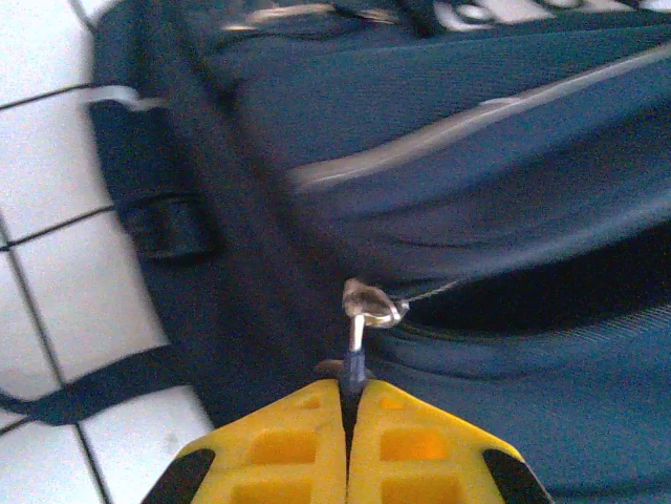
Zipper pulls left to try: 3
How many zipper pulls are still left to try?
There are 3 zipper pulls left to try.
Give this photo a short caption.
Yellow gripper at a blue bag's zipper
depth of the point at (280, 446)
A rough figure will do.
approx. 7 centimetres
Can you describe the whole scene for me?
A dark blue fabric bag with straps and zippers lies on a white tiled floor with dark grout lines. A yellow gripper at the bottom of the view is at the pull of a metal zipper slider, next to a partly open pocket.
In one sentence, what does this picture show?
It shows a yellow gripper at the zipper pull of a dark blue bag lying on white floor tiles.
does the metal slider at (372, 302) sit closer to the lens than the point at (175, 329) does
Reply YES or NO.
YES
What is the distance between the camera and the point at (65, 469)? A rough figure will do.
approx. 21 centimetres
